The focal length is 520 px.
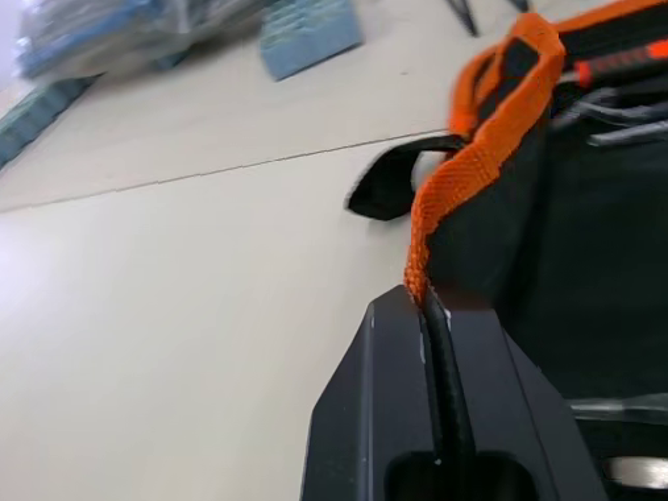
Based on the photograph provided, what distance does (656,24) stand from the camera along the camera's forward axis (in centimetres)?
21.2

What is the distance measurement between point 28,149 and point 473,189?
0.52 metres

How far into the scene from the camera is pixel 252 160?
294 mm

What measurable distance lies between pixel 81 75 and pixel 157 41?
0.299ft

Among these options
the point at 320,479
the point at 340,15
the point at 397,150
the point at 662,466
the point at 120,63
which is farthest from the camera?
the point at 120,63

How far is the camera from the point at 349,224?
21.4 cm

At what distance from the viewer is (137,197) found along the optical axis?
32.3 cm

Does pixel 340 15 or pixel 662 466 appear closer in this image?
pixel 662 466

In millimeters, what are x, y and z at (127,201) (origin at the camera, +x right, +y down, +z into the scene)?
(-127, -30, 326)

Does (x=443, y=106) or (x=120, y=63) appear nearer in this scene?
(x=443, y=106)

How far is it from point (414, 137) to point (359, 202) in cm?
6.6

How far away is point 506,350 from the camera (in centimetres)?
6.9

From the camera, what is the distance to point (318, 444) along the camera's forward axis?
6.1 cm

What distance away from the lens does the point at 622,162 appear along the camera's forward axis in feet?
0.57

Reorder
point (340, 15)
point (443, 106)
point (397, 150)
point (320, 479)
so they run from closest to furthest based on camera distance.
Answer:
point (320, 479) < point (397, 150) < point (443, 106) < point (340, 15)

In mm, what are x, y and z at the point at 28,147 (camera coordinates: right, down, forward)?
(-293, -99, 515)

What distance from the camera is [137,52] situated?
1.441 feet

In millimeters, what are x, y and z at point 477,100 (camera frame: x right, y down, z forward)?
(62, -65, 222)

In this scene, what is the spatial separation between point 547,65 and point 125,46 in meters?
0.38

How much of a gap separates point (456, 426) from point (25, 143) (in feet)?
1.80

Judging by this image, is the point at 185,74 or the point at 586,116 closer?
the point at 586,116

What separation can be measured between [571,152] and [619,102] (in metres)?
0.04

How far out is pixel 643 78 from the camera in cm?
20.0
